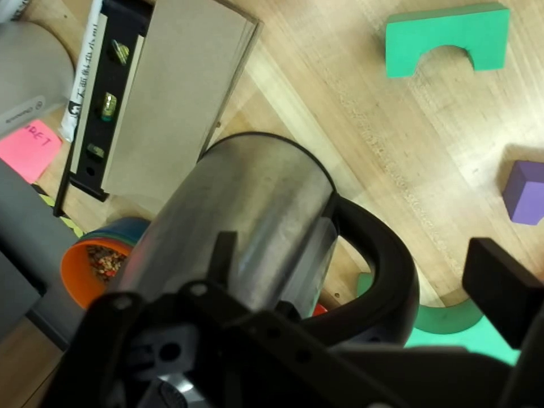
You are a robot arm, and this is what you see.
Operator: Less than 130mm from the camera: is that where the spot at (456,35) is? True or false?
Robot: false
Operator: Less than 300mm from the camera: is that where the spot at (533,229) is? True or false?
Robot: false
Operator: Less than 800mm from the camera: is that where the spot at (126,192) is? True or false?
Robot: true
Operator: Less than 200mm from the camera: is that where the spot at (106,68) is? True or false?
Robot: false
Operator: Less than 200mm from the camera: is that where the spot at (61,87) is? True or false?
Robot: false
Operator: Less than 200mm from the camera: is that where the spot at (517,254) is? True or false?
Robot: false
